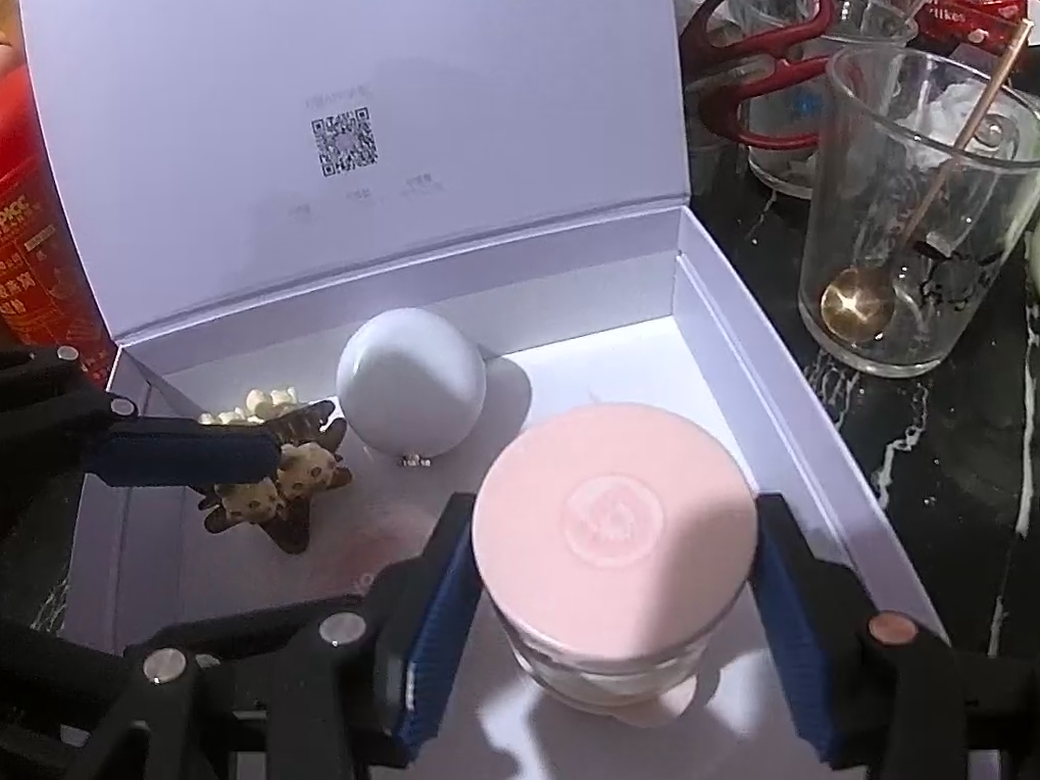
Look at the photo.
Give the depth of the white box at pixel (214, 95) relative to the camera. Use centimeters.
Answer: roughly 15.6 centimeters
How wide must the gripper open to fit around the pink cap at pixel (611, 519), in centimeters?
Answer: roughly 4.9 centimeters
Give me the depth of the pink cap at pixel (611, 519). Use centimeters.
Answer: roughly 10.4 centimeters
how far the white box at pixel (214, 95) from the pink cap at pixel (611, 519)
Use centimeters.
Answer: roughly 17.3 centimeters
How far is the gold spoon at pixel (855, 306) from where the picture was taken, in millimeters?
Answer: roughly 223 millimeters
